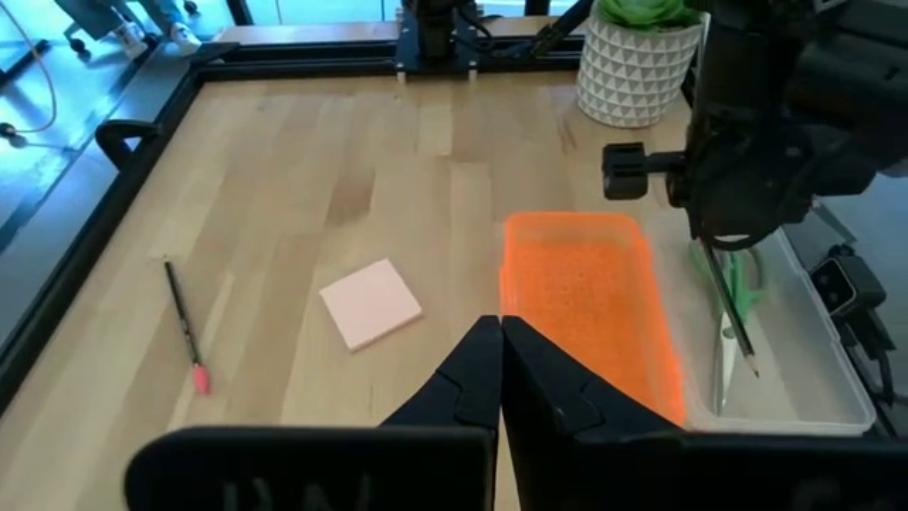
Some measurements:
**Vertically in the frame, which direction is the green-handled scissors at pixel (x=745, y=295) from the pencil at pixel (x=200, y=374): down or up? Return JSON.**
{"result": "up"}

**State which side of the image the green-handled scissors at pixel (x=745, y=295) should be moved toward to align with the gripper. Return JSON.**
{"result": "left"}

**Going by the photo, to move the pencil at pixel (x=200, y=374) to where the green-handled scissors at pixel (x=745, y=295) is, would you go right or left? Return JSON.**
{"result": "right"}

